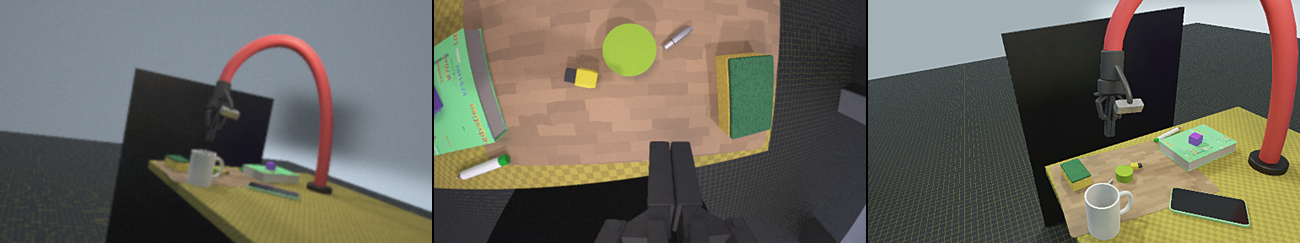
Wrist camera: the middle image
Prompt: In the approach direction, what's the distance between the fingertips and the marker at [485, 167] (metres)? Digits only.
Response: 0.047

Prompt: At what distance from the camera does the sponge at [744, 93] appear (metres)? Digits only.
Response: 0.186

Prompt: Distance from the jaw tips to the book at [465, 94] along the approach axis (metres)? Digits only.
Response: 0.050

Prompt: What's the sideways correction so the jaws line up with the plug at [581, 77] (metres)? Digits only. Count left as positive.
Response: 0.076

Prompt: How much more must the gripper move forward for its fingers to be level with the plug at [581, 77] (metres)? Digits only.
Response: 0.088

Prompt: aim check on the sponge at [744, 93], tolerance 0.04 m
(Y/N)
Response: N

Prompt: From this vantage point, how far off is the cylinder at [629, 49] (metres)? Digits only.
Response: 0.168

